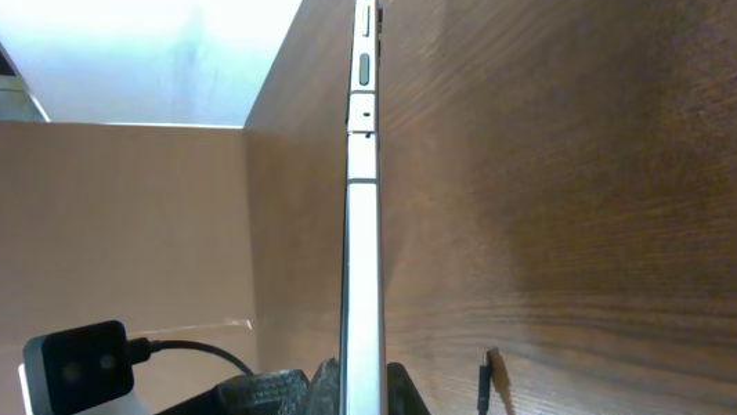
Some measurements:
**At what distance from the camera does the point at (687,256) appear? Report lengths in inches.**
6.4 in

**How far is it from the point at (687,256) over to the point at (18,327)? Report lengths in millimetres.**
939 mm

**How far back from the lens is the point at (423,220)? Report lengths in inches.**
12.8 in

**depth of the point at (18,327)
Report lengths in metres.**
0.751 m

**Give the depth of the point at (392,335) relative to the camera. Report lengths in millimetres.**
372 mm

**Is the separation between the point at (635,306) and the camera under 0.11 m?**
No

